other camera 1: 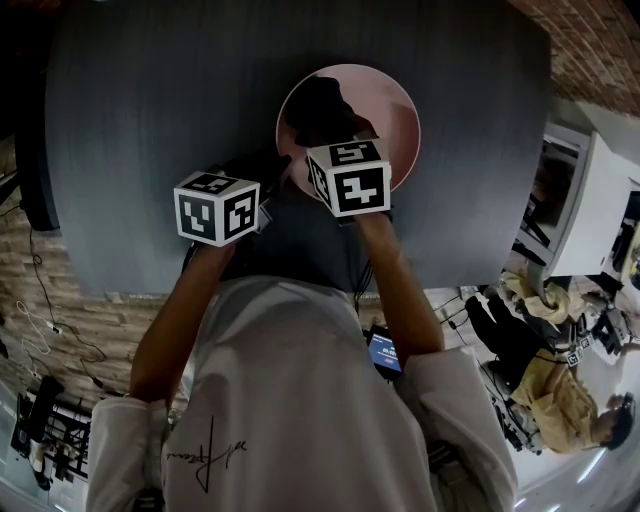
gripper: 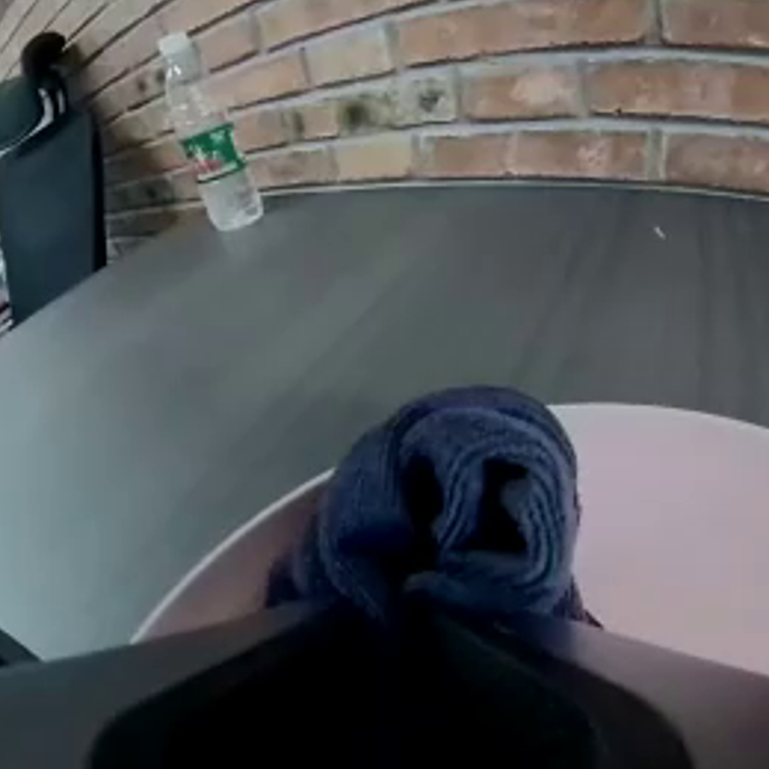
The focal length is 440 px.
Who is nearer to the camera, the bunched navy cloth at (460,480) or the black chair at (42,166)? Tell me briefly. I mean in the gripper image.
Going with the bunched navy cloth.
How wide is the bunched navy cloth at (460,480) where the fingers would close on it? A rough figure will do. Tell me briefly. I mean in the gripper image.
About 62 mm.
